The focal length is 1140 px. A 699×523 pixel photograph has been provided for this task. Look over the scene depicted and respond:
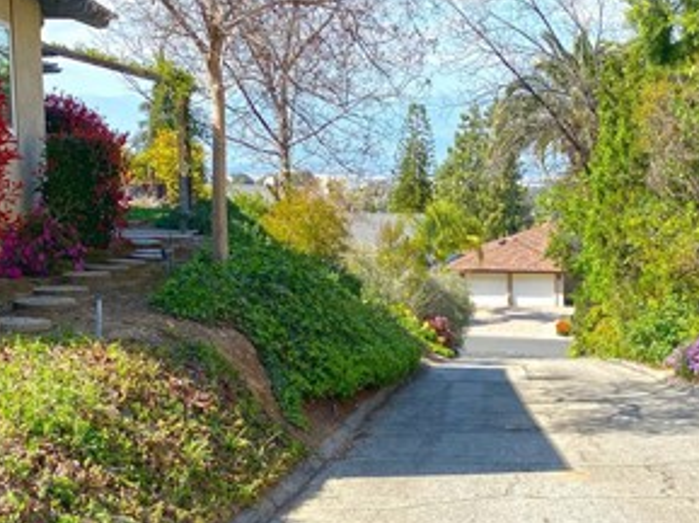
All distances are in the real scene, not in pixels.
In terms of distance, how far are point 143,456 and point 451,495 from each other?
242cm

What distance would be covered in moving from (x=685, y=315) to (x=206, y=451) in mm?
13329

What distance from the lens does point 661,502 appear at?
7.83m

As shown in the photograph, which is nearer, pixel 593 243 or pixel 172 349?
pixel 172 349

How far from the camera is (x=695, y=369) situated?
600 inches

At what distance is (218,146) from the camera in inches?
486

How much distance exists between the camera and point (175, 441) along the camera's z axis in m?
7.38

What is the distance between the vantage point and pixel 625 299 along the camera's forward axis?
22843 mm

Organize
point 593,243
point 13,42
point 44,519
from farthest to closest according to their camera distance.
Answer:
point 593,243, point 13,42, point 44,519

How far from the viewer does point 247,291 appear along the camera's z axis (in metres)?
11.4

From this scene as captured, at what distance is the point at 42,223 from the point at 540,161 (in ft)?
79.6

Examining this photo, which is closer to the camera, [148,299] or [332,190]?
[148,299]

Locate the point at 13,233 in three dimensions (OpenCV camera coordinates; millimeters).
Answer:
(-3512, -262, 12805)

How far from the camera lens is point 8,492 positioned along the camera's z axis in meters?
5.82

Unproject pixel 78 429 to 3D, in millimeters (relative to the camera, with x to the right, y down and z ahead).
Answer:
(-1494, 947, 6578)

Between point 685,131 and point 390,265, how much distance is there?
14.2m

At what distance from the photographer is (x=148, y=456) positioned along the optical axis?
7005 mm

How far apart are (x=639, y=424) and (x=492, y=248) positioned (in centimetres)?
5284

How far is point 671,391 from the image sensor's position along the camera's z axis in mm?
14722

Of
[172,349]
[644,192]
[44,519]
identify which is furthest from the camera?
[644,192]

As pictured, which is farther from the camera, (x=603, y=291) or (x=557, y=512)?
(x=603, y=291)

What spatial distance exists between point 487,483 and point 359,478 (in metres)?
1.10

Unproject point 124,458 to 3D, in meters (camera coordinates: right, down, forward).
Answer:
(-1.29, 1.15, 6.78)
